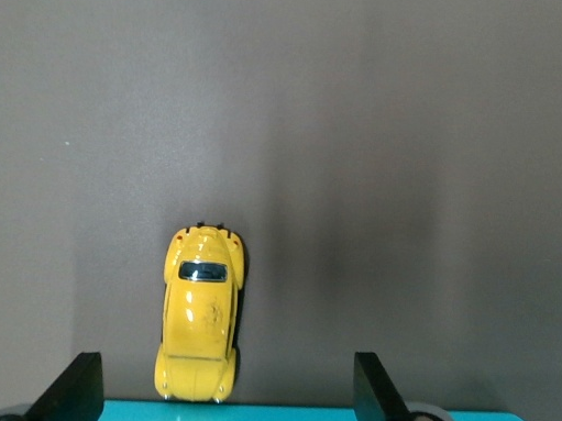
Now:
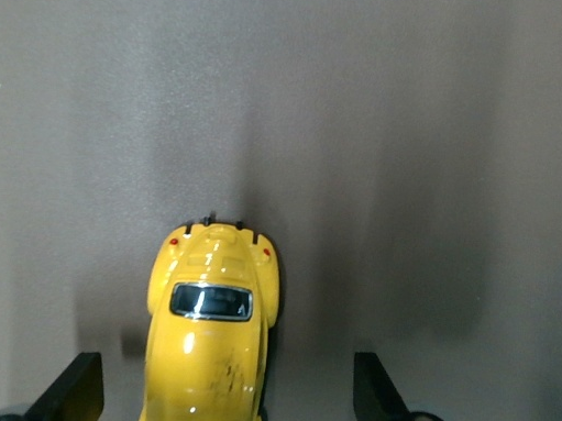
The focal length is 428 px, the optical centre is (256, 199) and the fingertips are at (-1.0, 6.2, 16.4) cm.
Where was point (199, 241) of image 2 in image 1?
[195, 237]
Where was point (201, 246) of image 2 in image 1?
[196, 240]
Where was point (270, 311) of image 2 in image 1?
[238, 278]
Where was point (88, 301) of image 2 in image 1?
[125, 277]
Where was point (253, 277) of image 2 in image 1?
[227, 257]
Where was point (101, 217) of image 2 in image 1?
[132, 224]
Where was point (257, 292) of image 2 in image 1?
[230, 266]
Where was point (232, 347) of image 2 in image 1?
[215, 296]
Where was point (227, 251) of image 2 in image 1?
[211, 242]
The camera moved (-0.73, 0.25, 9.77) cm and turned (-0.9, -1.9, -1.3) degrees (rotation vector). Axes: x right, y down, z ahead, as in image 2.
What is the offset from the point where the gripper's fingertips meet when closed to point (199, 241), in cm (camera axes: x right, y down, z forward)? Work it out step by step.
In image 1: (195, 237)
Lens distortion: small, but the shift is too small to rely on once the turn is undone
Estimated depth ~ 14.8 cm
Right of the camera = (x - centre x) * depth / focal length = (199 - 256) * 14.8 / 428 = -2.0 cm
Down from the camera = (y - centre y) * depth / focal length = (241 - 199) * 14.8 / 428 = 1.5 cm
From the fingertips = (right, down, depth) - fingertips = (-2.0, 1.5, 14.8) - (-1.0, 6.2, 16.4) = (-1.0, -4.7, -1.6) cm
Between the fingers? no
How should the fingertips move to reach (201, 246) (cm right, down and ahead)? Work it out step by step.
In image 1: (196, 240)
Lens distortion: small
Corrected for the turn = (196, 240) rotated by (0.9, 1.9, 1.3) degrees = (210, 232)
Disparity in y = 232 - 246 = -14 px
Pixels from centre = 232 - 199 = 33 px
Depth = (focal length * move down - pixels from centre * move ahead) / disparity = (428 * 0.25 - 33 * 9.77) / (-14) = (107 - 322.41) / (-14) = -215.41 / (-14) = 15.4 cm
Right of the camera = (x - centre x) * depth / focal length = (201 - 256) * 15.4 / 428 = -2.0 cm
Down from the camera = (y - centre y) * depth / focal length = (246 - 199) * 15.4 / 428 = 1.7 cm
From the fingertips = (right, down, depth) - fingertips = (-2.0, 1.7, 15.4) - (-1.0, 6.2, 16.4) = (-1.0, -4.5, -1.0) cm
Between the fingers? no
